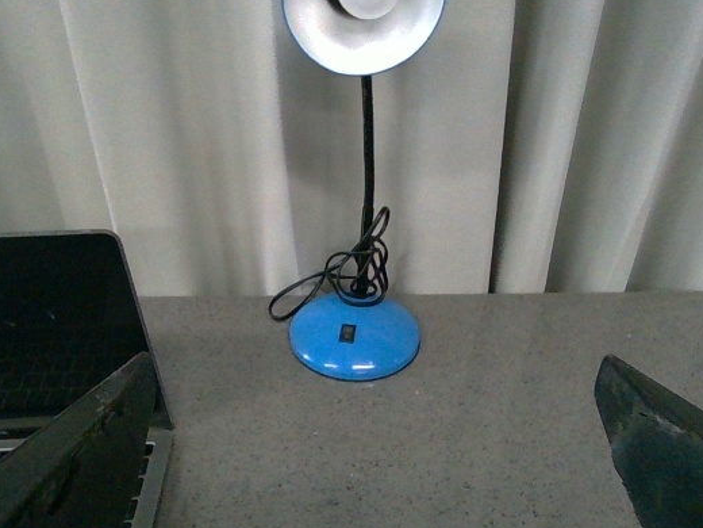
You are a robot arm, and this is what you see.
Input: Depth reading at the surface at (x=695, y=29)? Reply in plain English.
Output: Around 50.5 cm.
Input: Depth reading at the surface at (x=227, y=183)? Reply in plain English.
Output: Around 61.1 cm.
Input: Depth reading at the surface at (x=104, y=27)? Reply in plain English.
Output: Around 47.2 cm.
Input: Depth reading at the surface at (x=445, y=336)? Reply in plain English.
Output: Around 59.0 cm.
Input: Depth reading at the surface at (x=123, y=11)? Reply in plain English.
Output: Around 47.0 cm.
Input: Depth reading at the surface at (x=352, y=264)? Reply in plain English.
Output: Around 61.7 cm.
Input: Need depth of the surface at (x=165, y=229) from the camera. Reply in plain English.
Output: Approximately 59.5 cm.
